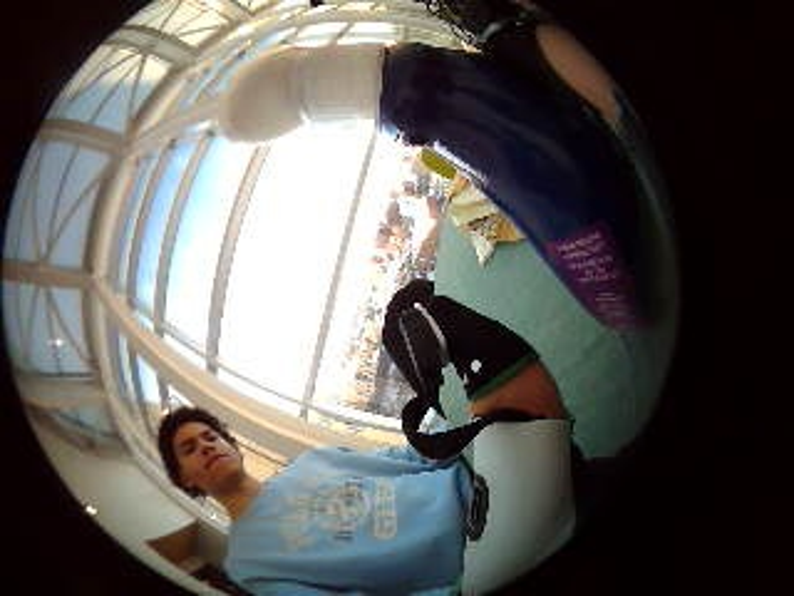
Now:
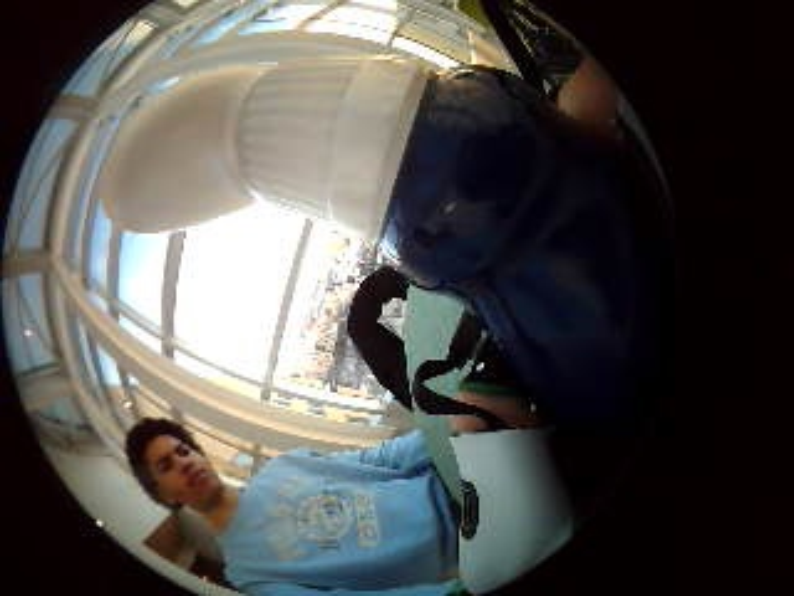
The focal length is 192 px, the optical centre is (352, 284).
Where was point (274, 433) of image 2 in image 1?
[311, 449]
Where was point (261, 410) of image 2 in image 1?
[301, 428]
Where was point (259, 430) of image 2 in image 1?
[298, 447]
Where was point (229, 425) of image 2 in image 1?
[268, 440]
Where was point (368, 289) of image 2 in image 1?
[401, 302]
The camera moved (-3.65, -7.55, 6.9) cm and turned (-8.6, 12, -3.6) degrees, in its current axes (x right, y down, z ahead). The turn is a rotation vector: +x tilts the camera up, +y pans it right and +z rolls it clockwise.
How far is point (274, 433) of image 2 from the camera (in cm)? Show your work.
In image 1: (311, 449)
Lens distortion: too large to triangulate
Depth ≈ 106.2 cm
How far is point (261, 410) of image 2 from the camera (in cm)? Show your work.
In image 1: (301, 428)
Lens distortion: too large to triangulate
Depth ≈ 121.3 cm
